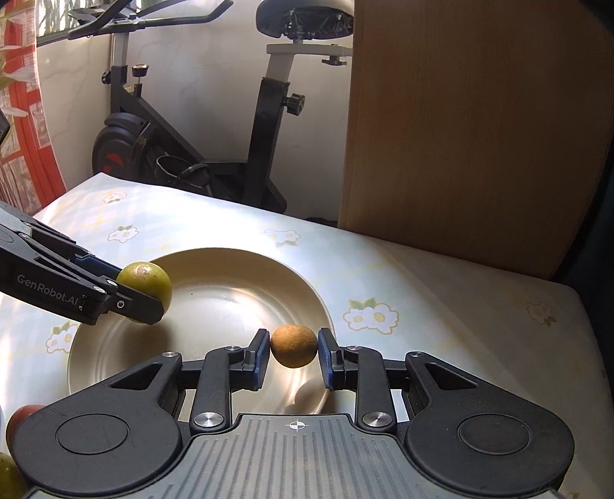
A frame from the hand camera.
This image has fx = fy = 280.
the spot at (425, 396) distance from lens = 65 millimeters.
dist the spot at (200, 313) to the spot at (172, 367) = 147 millimeters.
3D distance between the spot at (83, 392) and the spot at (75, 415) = 11 millimeters.
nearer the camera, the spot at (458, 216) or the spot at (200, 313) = The spot at (200, 313).
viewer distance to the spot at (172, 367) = 80 millimeters.
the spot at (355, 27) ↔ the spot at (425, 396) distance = 305 millimeters.
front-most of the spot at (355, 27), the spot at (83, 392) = The spot at (83, 392).
